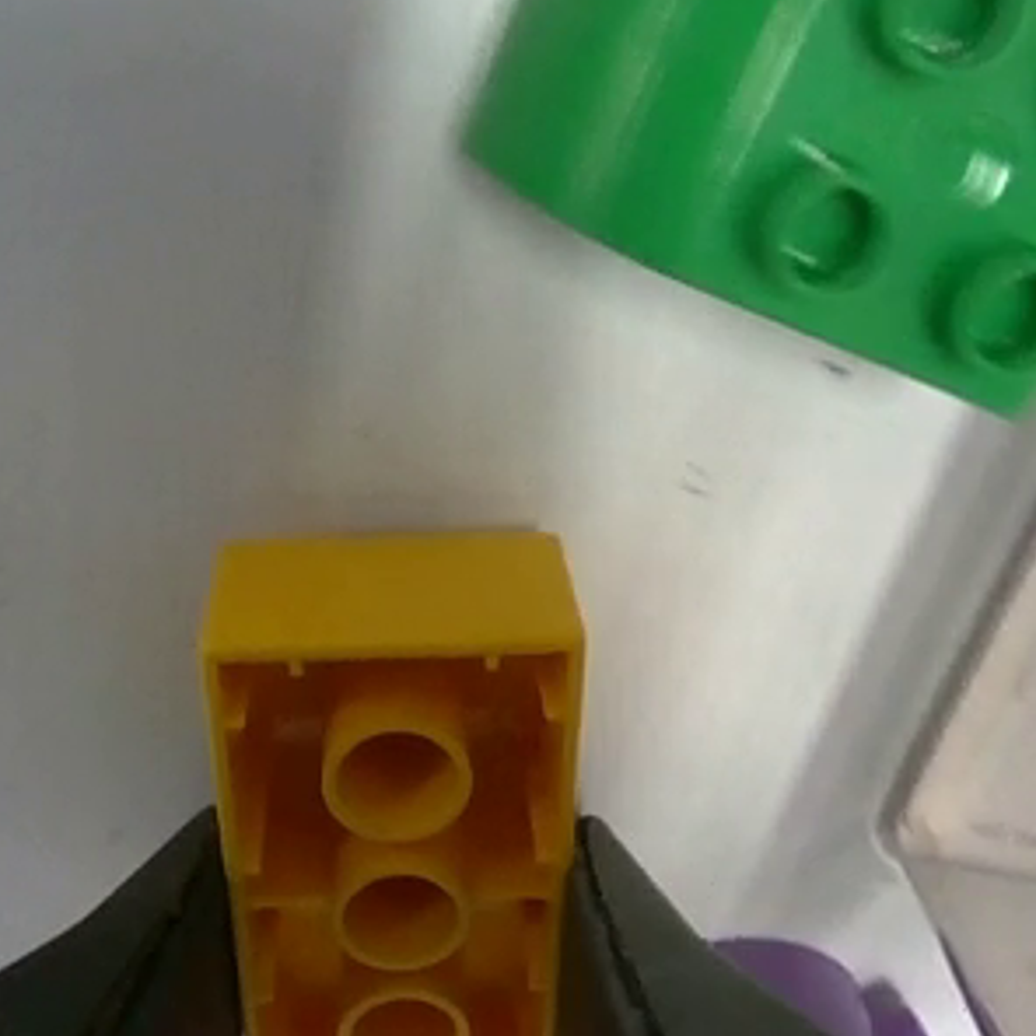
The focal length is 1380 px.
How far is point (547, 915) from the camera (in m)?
0.129
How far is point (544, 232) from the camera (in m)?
0.117
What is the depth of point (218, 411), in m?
0.124
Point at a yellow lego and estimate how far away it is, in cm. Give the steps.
Position in the image: (397, 680)
Endpoints: (226, 849), (572, 835)
Size in the image = √((572 − 226)² + (849 − 835)²) = 346 px
Actual size ≈ 3.1 cm
Depth = focal length × actual size / size in the image = 1380 × 3.1 / 346 = 12.4 cm
